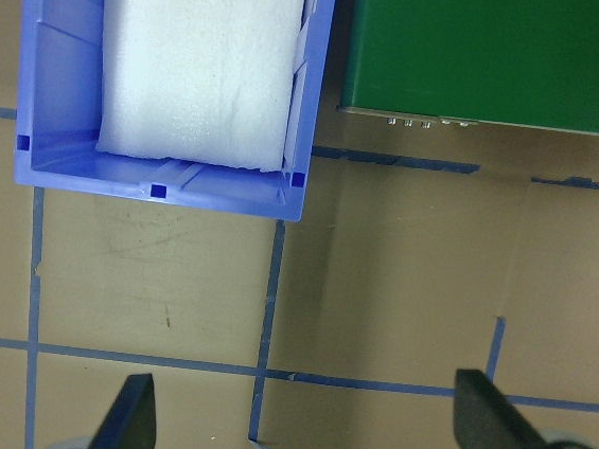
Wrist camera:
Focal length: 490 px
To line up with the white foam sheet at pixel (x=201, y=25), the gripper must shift left.
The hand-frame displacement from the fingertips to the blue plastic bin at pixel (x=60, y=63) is 16 centimetres to the left, 14 centimetres up and 21 centimetres forward.
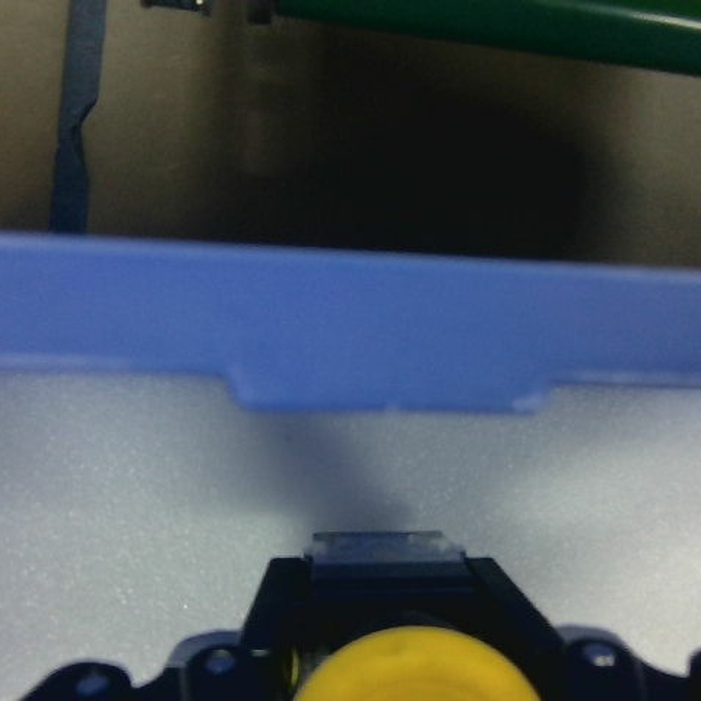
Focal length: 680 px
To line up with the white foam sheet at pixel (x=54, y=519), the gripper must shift left.
